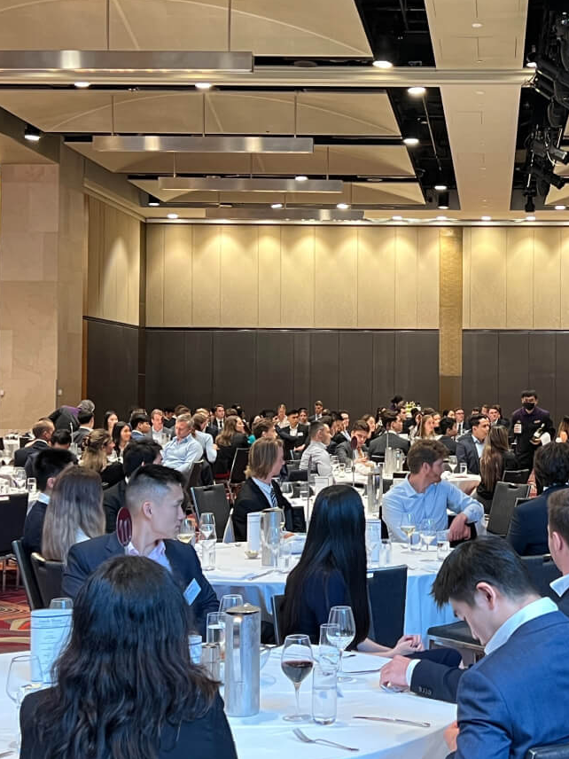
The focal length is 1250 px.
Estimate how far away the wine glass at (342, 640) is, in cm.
353.3
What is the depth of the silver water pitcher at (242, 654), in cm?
329.7
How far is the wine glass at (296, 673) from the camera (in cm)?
322.6
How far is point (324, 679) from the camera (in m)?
3.215
